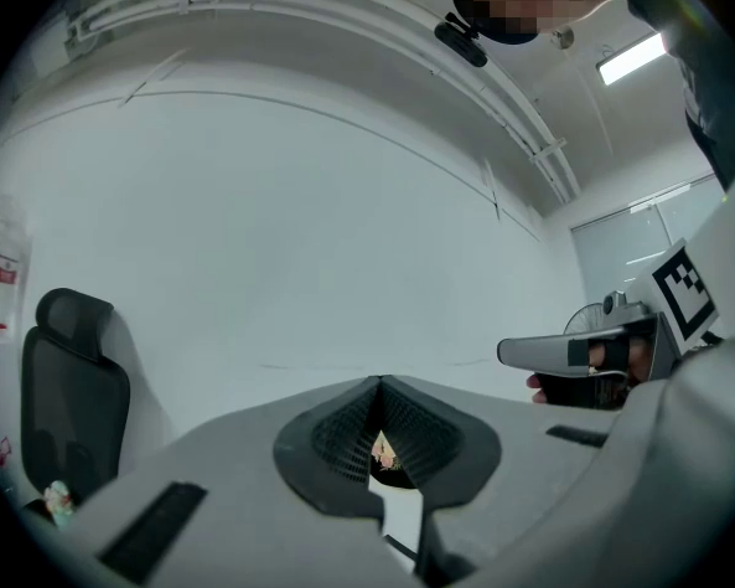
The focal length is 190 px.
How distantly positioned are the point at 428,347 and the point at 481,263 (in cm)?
60.5

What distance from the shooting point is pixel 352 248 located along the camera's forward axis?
65.0cm

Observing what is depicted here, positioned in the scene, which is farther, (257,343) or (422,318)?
(422,318)

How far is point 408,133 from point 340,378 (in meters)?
1.37

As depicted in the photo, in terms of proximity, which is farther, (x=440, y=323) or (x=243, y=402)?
(x=440, y=323)

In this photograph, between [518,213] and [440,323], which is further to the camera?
[518,213]

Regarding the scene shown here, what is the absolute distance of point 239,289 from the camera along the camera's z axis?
490 mm

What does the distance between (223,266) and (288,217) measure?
256 mm

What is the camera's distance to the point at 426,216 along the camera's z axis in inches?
32.59

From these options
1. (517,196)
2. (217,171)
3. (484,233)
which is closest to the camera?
(217,171)

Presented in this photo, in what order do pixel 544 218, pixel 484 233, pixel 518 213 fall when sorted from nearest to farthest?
pixel 484 233 → pixel 518 213 → pixel 544 218

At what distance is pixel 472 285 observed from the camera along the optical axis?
2.892 feet

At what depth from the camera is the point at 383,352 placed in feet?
2.09

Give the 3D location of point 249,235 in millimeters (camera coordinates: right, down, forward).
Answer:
(-370, -181, 517)

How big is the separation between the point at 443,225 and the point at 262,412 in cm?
98.6

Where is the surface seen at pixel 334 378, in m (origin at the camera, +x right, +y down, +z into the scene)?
(-0.106, 0.267, 0.559)

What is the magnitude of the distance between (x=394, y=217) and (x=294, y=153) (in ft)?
1.61

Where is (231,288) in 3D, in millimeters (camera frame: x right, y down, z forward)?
(-397, -13, 480)

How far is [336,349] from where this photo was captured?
1.896 feet

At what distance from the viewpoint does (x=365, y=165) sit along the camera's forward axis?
28.81 inches

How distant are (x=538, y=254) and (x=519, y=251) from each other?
1.668 feet

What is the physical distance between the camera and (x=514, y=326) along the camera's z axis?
3.313ft

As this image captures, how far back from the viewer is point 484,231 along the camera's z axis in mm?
1021
